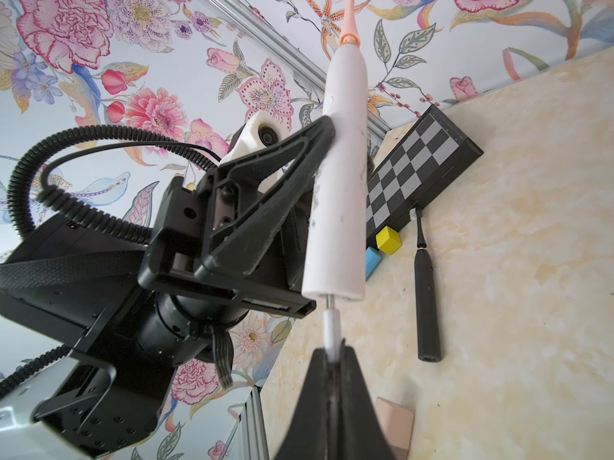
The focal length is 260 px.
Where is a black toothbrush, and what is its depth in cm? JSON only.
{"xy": [428, 332], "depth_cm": 29.3}
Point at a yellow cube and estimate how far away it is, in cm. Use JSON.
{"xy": [386, 238], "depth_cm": 42.6}
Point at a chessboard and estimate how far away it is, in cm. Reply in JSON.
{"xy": [433, 154], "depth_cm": 41.1}
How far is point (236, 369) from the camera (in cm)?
66.6
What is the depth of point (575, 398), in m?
0.192
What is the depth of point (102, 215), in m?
0.140
